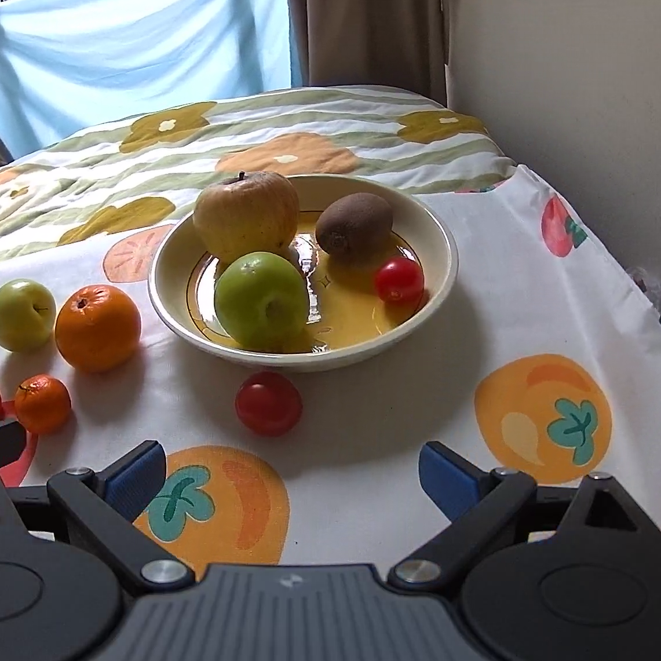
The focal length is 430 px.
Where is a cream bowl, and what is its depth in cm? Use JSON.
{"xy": [449, 249], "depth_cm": 25.2}
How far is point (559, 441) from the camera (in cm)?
19.2
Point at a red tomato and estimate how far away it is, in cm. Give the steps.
Location: (269, 404)
Edge pixels: (245, 381), (292, 428)
Size in the image = √((292 − 245)² + (428 − 381)²) = 66 px
Actual size ≈ 3.3 cm
Distance from the camera = focal length × actual size / size in the image = 430 × 3.3 / 66 = 21.5 cm
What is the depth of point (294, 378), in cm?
23.9
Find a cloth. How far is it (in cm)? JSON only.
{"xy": [544, 336], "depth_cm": 24.0}
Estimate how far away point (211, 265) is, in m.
0.31
